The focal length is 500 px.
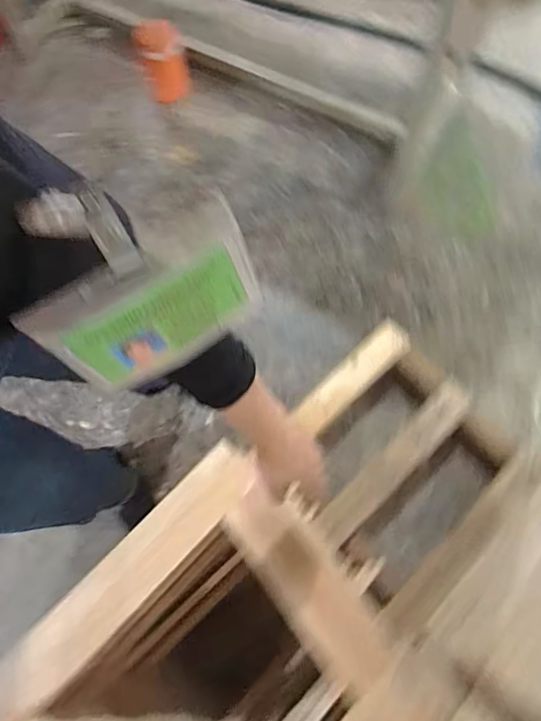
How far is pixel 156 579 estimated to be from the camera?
69.4cm

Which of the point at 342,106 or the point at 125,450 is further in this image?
the point at 342,106

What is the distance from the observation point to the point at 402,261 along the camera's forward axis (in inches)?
61.49

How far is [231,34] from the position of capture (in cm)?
191.8

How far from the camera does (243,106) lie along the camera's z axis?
5.563ft

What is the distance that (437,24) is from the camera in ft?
5.521

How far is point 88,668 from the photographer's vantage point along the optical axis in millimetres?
712

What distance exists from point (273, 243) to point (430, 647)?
1.085 m

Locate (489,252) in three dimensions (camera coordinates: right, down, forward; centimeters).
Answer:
(73.1, -36.6, 164.4)

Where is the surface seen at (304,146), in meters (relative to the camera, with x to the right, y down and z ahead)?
(0.117, -0.732, 1.638)

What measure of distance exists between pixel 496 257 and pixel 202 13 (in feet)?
4.893

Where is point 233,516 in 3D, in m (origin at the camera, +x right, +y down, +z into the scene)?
(-0.052, 0.214, 0.719)

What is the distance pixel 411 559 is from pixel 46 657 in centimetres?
83.4

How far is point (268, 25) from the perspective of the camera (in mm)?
1890

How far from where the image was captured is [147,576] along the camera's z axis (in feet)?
2.283

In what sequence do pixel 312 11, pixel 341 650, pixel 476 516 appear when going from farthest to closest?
1. pixel 312 11
2. pixel 476 516
3. pixel 341 650

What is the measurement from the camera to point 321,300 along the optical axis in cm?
148.4

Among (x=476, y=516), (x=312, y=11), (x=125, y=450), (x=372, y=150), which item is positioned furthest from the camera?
(x=312, y=11)

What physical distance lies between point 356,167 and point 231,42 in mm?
864

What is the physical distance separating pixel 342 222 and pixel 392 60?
2.582 ft

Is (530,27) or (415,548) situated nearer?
(415,548)

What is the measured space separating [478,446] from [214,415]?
2.227 ft
